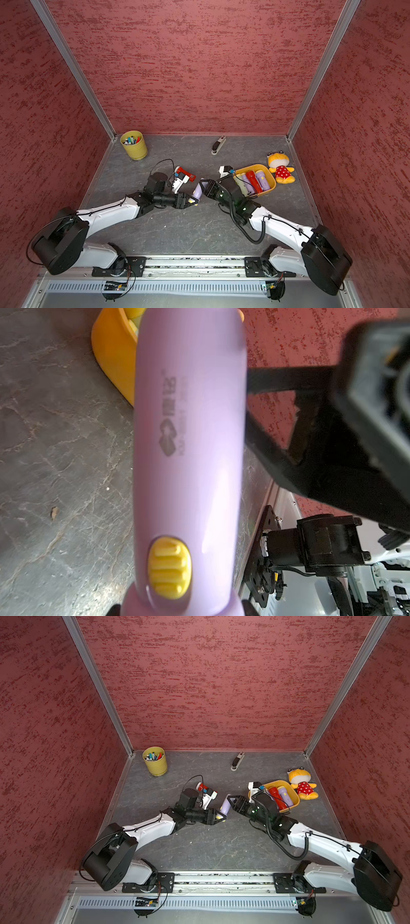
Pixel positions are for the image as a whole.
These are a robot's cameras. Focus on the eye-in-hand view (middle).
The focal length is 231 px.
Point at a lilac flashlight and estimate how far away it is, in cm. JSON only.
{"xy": [188, 456], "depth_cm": 6.1}
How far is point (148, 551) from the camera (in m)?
0.064
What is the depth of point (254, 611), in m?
0.076
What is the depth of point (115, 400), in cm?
25.3
